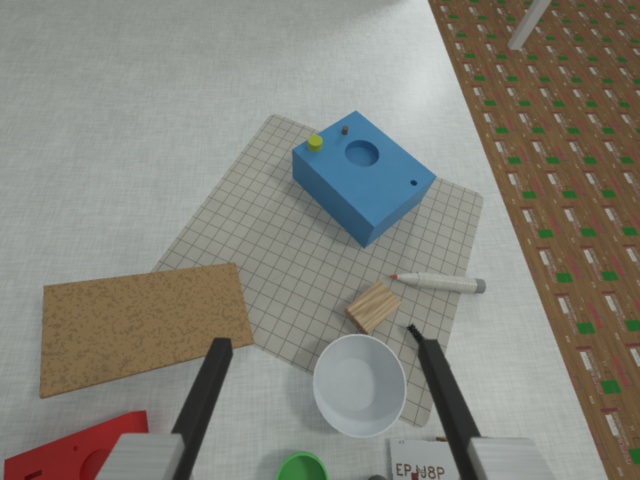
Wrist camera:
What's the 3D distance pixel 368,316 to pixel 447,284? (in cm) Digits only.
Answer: 11.5
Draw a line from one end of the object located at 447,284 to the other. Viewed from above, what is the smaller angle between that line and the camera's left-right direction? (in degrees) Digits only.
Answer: 6
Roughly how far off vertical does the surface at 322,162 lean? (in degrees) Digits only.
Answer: 90
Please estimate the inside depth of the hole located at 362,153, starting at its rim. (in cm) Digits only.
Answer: 1.4
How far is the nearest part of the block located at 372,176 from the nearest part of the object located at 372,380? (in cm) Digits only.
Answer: 12.2
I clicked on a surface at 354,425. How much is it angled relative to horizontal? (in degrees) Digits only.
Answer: 61
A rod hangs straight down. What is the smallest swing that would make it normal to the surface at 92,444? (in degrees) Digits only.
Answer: 0
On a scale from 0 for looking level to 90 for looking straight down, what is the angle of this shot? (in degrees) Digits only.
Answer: 63
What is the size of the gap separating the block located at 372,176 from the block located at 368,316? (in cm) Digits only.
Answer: 5.2
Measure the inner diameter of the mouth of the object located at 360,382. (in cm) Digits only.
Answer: 9.2
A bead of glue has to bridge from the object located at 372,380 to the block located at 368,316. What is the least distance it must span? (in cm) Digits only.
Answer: 1.0
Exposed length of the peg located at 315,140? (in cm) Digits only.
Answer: 1.2
